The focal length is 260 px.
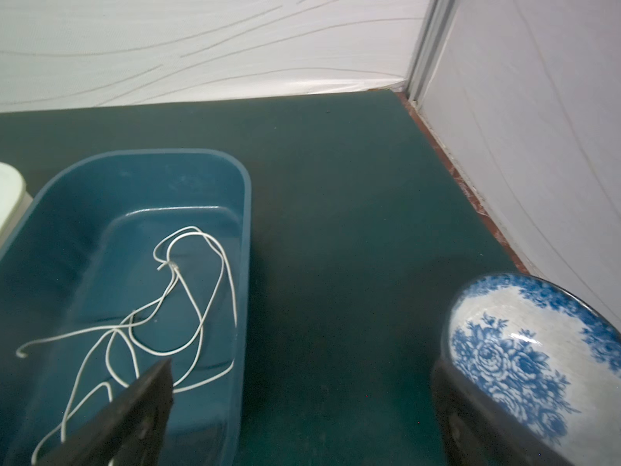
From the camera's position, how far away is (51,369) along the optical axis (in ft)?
0.610

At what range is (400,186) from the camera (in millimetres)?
314

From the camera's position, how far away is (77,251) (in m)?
0.218

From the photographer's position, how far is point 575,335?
185 mm

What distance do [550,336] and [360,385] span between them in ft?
0.461

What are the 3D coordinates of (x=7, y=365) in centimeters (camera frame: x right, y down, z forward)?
(-19.4, 7.9, 16.4)

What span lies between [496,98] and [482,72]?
4.3 cm

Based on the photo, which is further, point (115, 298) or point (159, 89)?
point (159, 89)

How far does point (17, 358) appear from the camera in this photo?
0.558 ft

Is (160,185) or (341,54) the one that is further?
(341,54)

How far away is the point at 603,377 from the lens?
0.173 m

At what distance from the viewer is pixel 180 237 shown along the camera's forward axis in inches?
9.96

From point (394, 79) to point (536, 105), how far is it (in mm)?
237

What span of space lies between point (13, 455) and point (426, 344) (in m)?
0.285

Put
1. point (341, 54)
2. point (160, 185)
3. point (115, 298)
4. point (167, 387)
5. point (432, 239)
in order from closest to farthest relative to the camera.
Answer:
point (167, 387) → point (115, 298) → point (160, 185) → point (432, 239) → point (341, 54)

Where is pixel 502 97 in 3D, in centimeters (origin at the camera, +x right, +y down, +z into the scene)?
(23.4, -15.5, 32.1)

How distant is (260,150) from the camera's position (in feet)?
1.105
